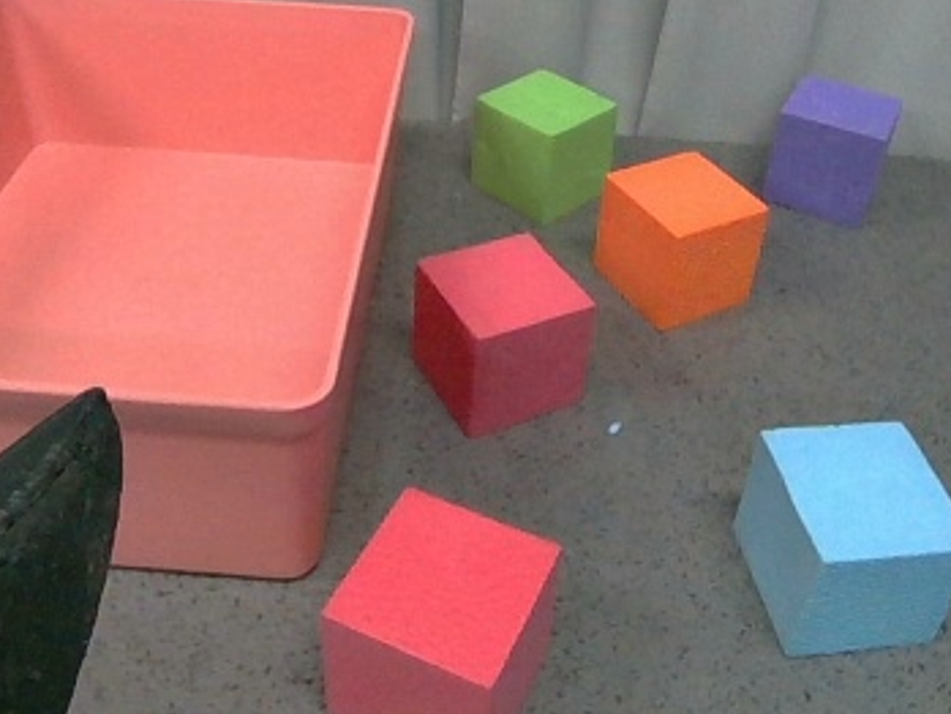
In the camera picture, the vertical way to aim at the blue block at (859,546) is down.
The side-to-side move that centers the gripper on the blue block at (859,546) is 5.0 inches right.
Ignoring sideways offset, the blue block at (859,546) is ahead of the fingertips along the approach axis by 7.6 inches.
